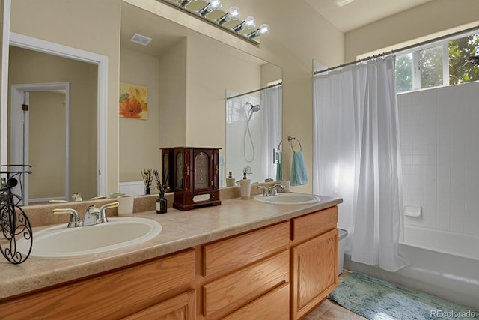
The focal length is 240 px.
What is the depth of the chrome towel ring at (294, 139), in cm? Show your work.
Endpoints: (287, 136), (302, 151)
Physical size ≈ 21.2 cm
Apparent size = √((302 − 287)² + (151 − 136)²) = 21 px
Distance from the camera = focal length × physical size ÷ apparent size = 240 × 21.2 ÷ 21 = 242.3 cm
